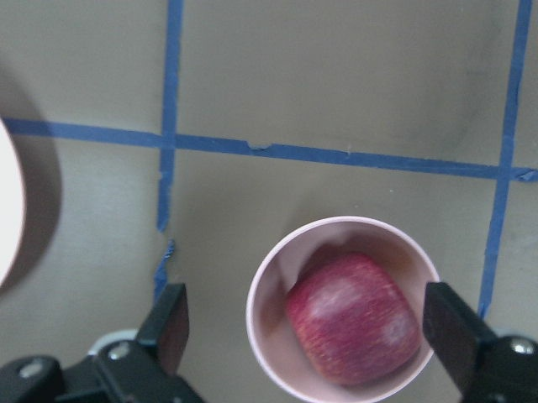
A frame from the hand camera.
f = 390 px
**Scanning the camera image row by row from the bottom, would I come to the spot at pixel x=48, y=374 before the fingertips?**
Yes.

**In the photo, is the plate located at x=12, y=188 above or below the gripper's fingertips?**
The plate located at x=12, y=188 appears above the gripper's fingertips in the photo.

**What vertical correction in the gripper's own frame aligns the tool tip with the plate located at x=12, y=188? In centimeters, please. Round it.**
The up/down offset of the plate located at x=12, y=188 from the tool axis, in the tool frame, is 3 centimeters up.

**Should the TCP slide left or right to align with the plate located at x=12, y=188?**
Left, that's it.

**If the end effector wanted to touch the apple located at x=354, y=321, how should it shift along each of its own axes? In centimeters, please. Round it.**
Go 3 centimeters to the right, 4 centimeters down and 6 centimeters forward.

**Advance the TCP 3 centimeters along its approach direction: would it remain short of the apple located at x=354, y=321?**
Yes

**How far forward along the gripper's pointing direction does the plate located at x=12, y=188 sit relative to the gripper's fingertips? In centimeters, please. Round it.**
Looks like 8 centimeters.

